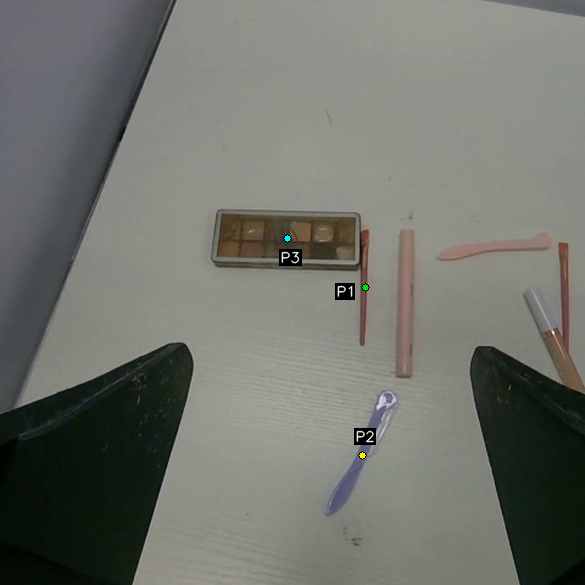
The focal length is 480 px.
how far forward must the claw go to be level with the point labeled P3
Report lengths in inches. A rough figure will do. Around 9 in
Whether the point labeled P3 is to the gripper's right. Nope
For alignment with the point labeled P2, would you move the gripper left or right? Right
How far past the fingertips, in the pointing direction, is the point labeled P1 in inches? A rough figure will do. Around 7 in
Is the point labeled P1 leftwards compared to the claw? Nope
